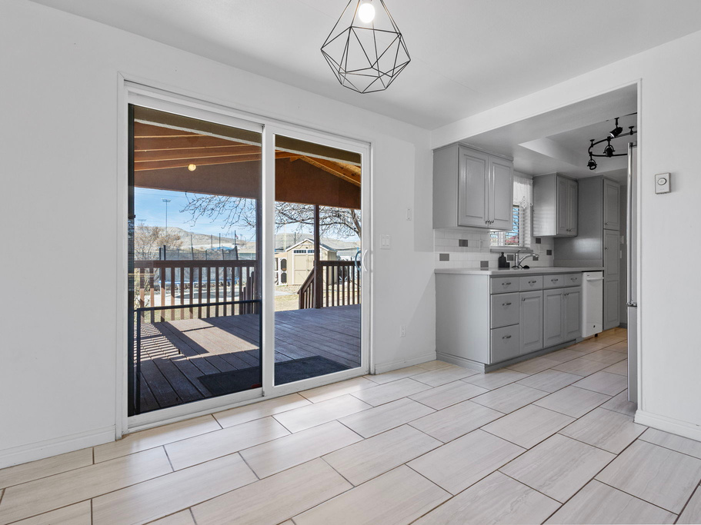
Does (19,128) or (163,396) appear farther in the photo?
(163,396)

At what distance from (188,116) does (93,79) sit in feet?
1.81

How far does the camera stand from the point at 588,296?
4.74m

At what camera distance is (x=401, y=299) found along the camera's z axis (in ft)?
12.3

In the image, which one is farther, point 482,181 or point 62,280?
point 482,181

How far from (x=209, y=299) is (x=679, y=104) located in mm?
3255

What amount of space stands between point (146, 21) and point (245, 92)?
2.31ft

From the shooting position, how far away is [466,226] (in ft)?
13.1

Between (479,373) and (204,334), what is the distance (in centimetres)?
243

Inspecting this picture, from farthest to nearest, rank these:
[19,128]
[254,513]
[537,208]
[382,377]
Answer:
1. [537,208]
2. [382,377]
3. [19,128]
4. [254,513]

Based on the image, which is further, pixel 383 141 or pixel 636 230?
pixel 383 141

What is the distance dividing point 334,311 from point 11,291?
2.50 m

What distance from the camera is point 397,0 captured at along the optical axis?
2.01 m

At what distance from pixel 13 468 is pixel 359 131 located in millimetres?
3191

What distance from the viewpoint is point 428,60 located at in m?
2.61

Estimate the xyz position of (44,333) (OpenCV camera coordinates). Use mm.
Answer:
(-1633, 382, 2117)

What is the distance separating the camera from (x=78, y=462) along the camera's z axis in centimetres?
207

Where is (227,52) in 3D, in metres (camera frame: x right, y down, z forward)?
(-0.80, -1.38, 2.56)

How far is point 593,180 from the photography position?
542 centimetres

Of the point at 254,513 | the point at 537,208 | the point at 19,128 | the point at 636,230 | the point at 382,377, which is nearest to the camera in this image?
the point at 254,513

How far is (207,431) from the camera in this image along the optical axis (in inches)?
94.8

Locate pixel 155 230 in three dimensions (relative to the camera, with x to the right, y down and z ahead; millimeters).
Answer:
(-1263, -210, 2543)

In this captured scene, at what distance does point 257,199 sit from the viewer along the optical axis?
2.94m
